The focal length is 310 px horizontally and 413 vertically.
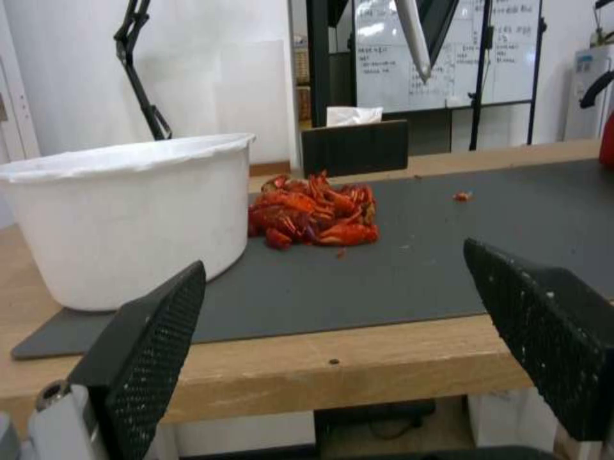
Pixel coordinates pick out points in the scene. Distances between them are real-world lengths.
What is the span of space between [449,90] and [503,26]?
483 mm

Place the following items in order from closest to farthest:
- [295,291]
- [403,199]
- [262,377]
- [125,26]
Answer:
[262,377], [295,291], [403,199], [125,26]

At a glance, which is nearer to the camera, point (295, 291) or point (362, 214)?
point (295, 291)

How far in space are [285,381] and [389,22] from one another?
2473 millimetres

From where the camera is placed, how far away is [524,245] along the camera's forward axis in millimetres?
299

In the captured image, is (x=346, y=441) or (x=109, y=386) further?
(x=346, y=441)

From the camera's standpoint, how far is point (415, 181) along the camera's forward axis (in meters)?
0.57

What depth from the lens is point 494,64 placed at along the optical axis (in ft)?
7.67

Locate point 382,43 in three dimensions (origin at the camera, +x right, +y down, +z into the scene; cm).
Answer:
(57.1, -105.2, 229.0)

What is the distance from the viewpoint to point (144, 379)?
3.05 inches

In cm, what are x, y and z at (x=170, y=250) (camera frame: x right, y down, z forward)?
(-11.3, 1.2, 25.8)

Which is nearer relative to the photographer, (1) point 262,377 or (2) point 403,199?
(1) point 262,377

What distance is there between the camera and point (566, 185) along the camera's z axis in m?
0.47

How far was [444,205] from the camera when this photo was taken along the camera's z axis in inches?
16.97

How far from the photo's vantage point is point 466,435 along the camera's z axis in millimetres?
1070

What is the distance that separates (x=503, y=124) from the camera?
2.68m

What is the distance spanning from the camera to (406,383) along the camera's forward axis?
0.19 m

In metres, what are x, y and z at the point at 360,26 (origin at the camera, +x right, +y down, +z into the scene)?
(0.398, -1.122, 2.245)

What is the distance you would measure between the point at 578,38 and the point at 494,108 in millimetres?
699

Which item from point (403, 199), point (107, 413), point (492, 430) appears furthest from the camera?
point (492, 430)

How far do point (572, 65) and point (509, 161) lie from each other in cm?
273.5

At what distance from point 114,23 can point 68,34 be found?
0.386 ft

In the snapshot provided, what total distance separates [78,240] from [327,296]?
19.6 cm
